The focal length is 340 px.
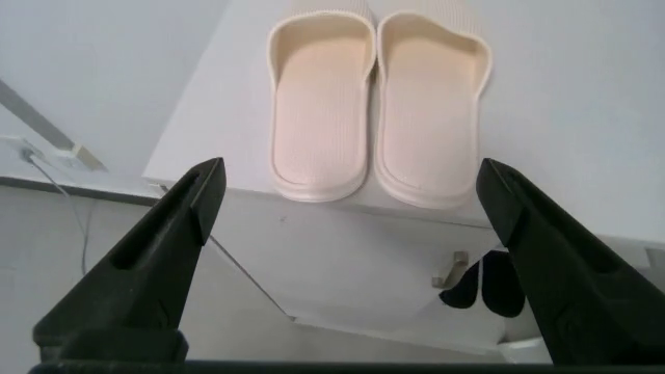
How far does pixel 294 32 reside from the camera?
0.33 metres

